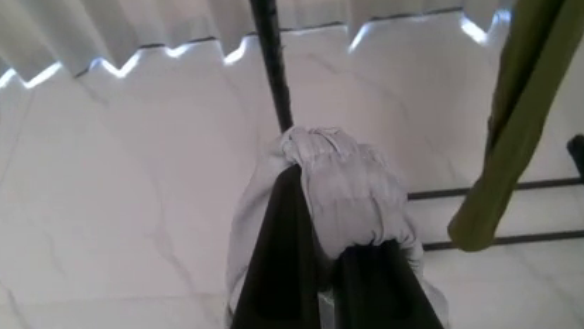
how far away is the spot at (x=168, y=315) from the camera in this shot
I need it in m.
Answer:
1.080 metres.
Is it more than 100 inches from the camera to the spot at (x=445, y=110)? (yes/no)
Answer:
No.
